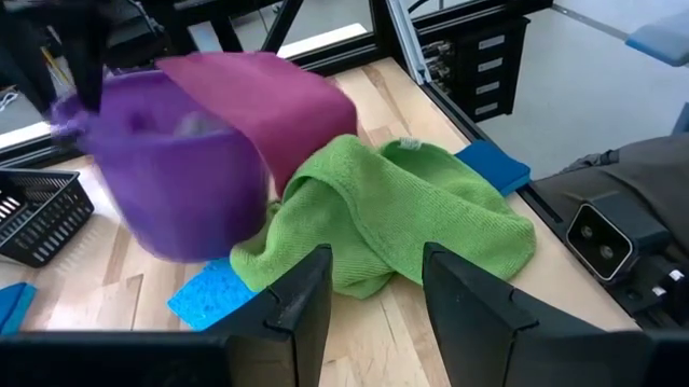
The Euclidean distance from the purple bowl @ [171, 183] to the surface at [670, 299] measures 33.5 cm.
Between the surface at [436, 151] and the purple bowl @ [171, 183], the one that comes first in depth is the purple bowl @ [171, 183].
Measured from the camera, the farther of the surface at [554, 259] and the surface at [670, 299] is the surface at [554, 259].
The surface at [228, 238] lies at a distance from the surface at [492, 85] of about 54.8 cm.
